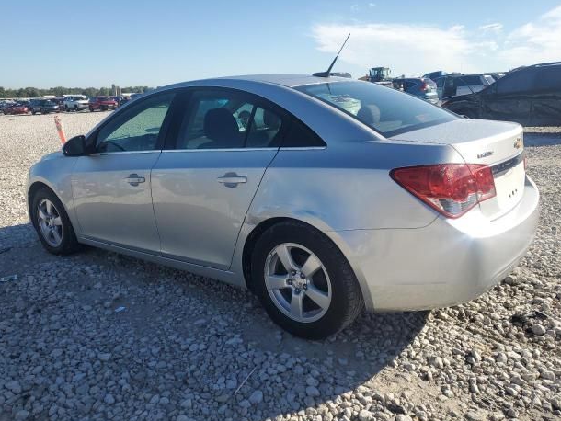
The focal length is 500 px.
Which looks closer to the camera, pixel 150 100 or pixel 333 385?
pixel 333 385

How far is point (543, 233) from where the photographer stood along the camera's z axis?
197 inches

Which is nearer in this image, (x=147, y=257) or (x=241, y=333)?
(x=241, y=333)

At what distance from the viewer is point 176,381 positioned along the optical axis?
2.78 m

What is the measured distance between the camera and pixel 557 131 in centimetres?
1416

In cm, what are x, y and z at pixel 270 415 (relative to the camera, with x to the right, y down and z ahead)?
(-5, 103, 250)

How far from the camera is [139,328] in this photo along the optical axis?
134 inches

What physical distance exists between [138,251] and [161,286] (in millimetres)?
342

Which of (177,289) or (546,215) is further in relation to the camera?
(546,215)

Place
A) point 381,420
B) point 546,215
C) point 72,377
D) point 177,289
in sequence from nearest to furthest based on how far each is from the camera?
1. point 381,420
2. point 72,377
3. point 177,289
4. point 546,215

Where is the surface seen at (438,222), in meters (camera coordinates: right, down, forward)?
(0.80, 0.06, 2.53)

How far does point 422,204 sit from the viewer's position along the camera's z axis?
8.36ft

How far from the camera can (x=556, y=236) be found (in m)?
4.86

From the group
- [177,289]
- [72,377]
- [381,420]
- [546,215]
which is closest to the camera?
[381,420]

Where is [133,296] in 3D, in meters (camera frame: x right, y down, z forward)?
(-1.16, 0.68, 3.91)

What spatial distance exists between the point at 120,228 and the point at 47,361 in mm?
1347

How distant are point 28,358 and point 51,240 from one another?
2074 millimetres

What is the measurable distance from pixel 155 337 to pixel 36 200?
8.21ft

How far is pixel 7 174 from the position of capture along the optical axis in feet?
33.8

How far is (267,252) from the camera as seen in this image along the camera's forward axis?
3.12 metres

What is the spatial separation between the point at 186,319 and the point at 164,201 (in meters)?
0.87

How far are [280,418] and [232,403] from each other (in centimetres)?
27

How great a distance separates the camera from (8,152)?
49.4ft
